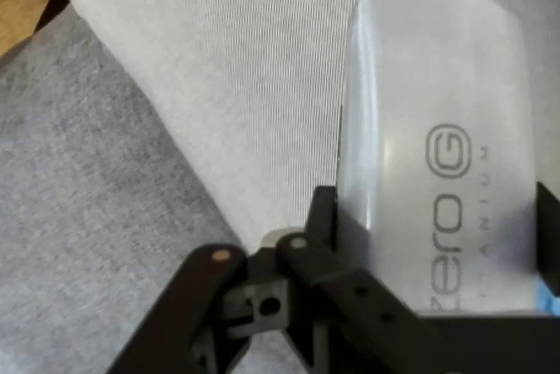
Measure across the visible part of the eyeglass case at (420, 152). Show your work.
Physical size ~ 6.4 cm
Opposite edges: (339, 156), (534, 147)
Size in the image = sqrt((534 - 339)**2 + (156 - 147)**2) = 195 px
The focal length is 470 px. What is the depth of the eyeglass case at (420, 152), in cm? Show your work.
Distance from the camera = focal length * physical size / size in the image = 470 * 6.4 / 195 = 15.4 cm
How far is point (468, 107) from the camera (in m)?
0.149
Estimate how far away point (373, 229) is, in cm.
14.1
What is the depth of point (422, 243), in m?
0.141
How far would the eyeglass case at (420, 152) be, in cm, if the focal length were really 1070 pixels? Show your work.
Distance from the camera = focal length * physical size / size in the image = 1070 * 6.4 / 195 = 35.1 cm
